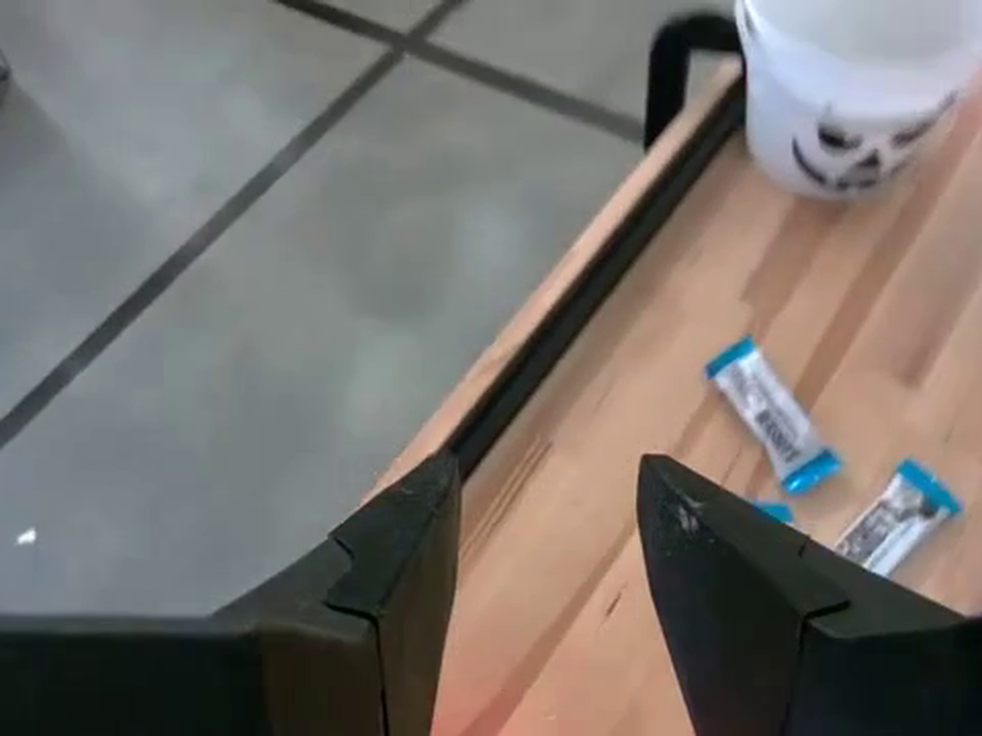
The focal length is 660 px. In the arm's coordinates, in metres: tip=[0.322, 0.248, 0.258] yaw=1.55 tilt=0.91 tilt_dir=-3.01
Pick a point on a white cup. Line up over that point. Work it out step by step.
White cup: at (866, 68)
Going straight down, the gripper lands at: (620, 681)
Gap right in the picture ~ 0.160 m
Gap up in the picture ~ 0.275 m
Picture right, in the arm's axes = (cos(yaw), sin(yaw)) = (cos(1.55), sin(1.55)) = (0.021, 1.000)
Picture up, in the arm's axes = (-sin(yaw), cos(yaw)) = (-1.000, 0.021)
Move = gap right * picture right + gap up * picture up = 0.160 * (0.021, 1.000) + 0.275 * (-1.000, 0.021) = (-0.272, 0.166) m
New position = tip + move = (0.322, 0.248) + (-0.272, 0.166) = (0.050, 0.414) m
Distance to move = sqrt((-0.272)**2 + 0.166**2) = 0.319 m
Lined up before moving (within 0.02 m)? 0.319 >= 0.02, so no
